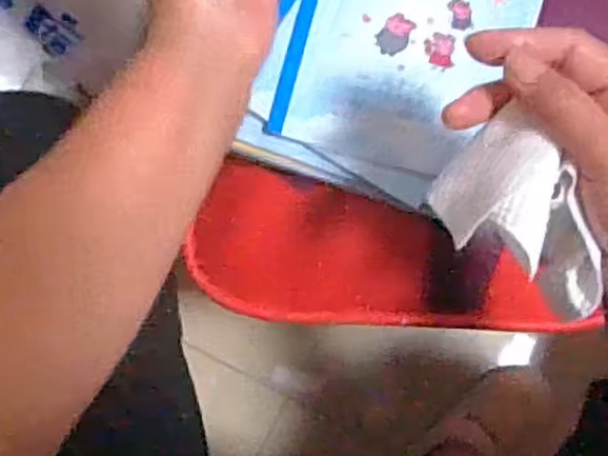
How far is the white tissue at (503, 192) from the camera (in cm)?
32.5
